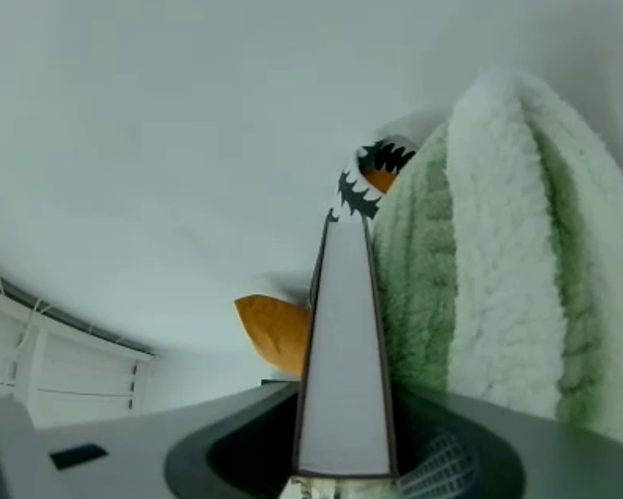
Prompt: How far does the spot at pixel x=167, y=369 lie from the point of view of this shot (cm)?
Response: 270.0 centimeters.

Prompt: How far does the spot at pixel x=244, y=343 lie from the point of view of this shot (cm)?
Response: 176.0 centimeters.

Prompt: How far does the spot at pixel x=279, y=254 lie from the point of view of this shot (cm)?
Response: 55.2 centimeters.

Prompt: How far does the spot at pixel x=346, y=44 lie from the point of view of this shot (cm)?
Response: 19.6 centimeters.

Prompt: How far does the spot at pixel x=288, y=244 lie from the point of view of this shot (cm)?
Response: 51.6 centimeters.

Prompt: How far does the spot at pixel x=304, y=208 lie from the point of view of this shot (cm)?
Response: 41.3 centimeters.

